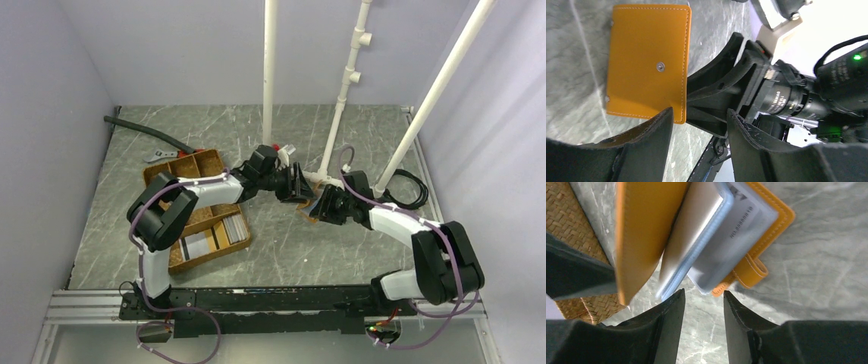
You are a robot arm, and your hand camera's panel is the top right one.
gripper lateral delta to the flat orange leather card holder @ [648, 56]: left 4.9 centimetres
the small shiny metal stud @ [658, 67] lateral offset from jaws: left 3.9 centimetres
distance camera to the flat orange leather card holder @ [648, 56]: 15.5 centimetres
